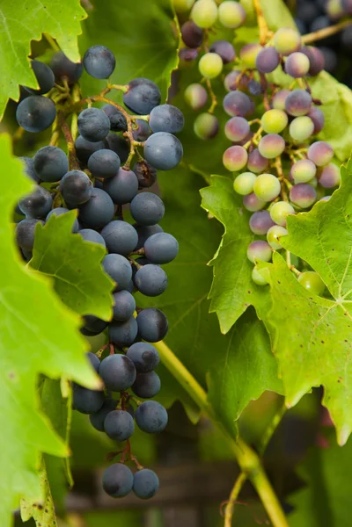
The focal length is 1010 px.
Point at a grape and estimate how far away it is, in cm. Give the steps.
Location: (35, 113)
Opposite edges: (16, 119), (55, 107)
Size in pixels = sqrt((55 - 16)^2 + (119 - 107)^2) = 41 px
Actual size: about 1.6 cm
Distance = focal length * actual size / size in pixels = 1010 * 1.6 / 41 = 39.4 cm
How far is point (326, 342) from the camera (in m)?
0.387
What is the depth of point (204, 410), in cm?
47.1
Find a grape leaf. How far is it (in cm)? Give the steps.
Location: (73, 267)
Opposite edges: (46, 224), (107, 319)
Size in pixels = sqrt((107 - 46)^2 + (319 - 224)^2) = 113 px
Actual size: about 4.0 cm
Distance = focal length * actual size / size in pixels = 1010 * 4.0 / 113 = 35.8 cm
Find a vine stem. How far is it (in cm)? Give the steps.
Location: (237, 446)
Opposite edges: (159, 342), (288, 525)
Size in pixels = sqrt((288 - 159)^2 + (525 - 342)^2) = 224 px
Actual size: about 10.5 cm
Distance = focal length * actual size / size in pixels = 1010 * 10.5 / 224 = 47.3 cm
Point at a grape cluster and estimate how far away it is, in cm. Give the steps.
Location: (107, 228)
Opposite edges: (90, 49), (139, 495)
Size in pixels = sqrt((139 - 90)^2 + (495 - 49)^2) = 449 px
Actual size: about 17.2 cm
Distance = focal length * actual size / size in pixels = 1010 * 17.2 / 449 = 38.7 cm
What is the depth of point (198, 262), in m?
0.483
